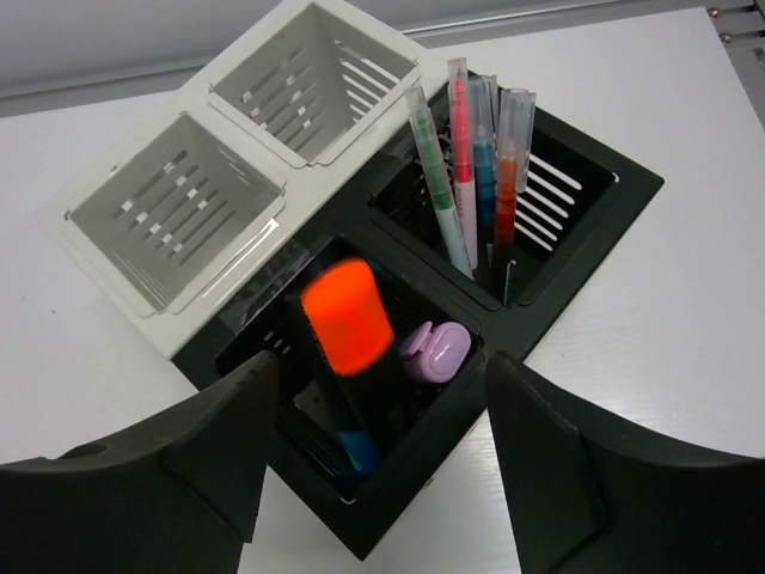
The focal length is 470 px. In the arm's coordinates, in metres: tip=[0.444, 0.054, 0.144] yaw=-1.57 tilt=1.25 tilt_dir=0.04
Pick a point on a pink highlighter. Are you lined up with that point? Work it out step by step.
Pink highlighter: pixel (434, 353)
Spot straight below the gripper: (398, 393)
Error right in the picture ~ 0.016 m
Error up in the picture ~ 0.008 m
Picture right, in the arm's axes = (cos(yaw), sin(yaw)) = (cos(-1.57), sin(-1.57)) = (0.001, -1.000)
Picture up, in the arm's axes = (-sin(yaw), cos(yaw)) = (1.000, 0.001)
Move = error right * picture right + error up * picture up = 0.016 * (0.001, -1.000) + 0.008 * (1.000, 0.001) = (0.008, -0.016) m
Goal = tip + move = (0.444, 0.054) + (0.008, -0.016) = (0.452, 0.038) m
Length of the move = sqrt(0.008**2 + (-0.016)**2) = 0.018 m
Lined up (within 0.02 m)? 0.018 < 0.02, so yes
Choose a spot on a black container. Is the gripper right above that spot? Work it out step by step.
Black container: pixel (588, 191)
Spot straight below the gripper: (398, 393)
Error right in the picture ~ 0.089 m
Error up in the picture ~ 0.088 m
Picture right, in the arm's axes = (cos(yaw), sin(yaw)) = (cos(-1.57), sin(-1.57)) = (0.001, -1.000)
Picture up, in the arm's axes = (-sin(yaw), cos(yaw)) = (1.000, 0.001)
Move = error right * picture right + error up * picture up = 0.089 * (0.001, -1.000) + 0.088 * (1.000, 0.001) = (0.088, -0.089) m
Goal = tip + move = (0.444, 0.054) + (0.088, -0.089) = (0.532, -0.035) m
Length of the move = sqrt(0.088**2 + (-0.089)**2) = 0.125 m
Lined up (within 0.02 m)? 0.125 >= 0.02, so no
